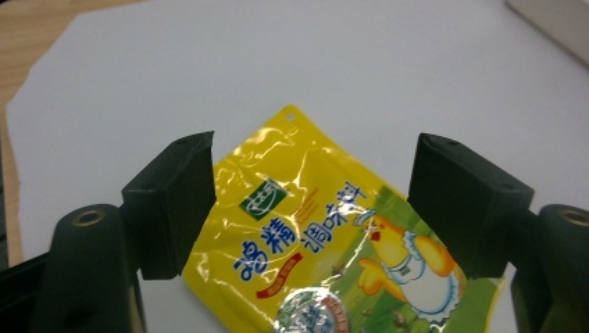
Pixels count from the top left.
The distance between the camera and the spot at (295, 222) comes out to 8.3 inches.
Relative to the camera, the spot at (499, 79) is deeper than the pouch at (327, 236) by 4.7 inches.
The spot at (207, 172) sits 3.9 inches from the camera.
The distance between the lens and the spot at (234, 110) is 10.5 inches.
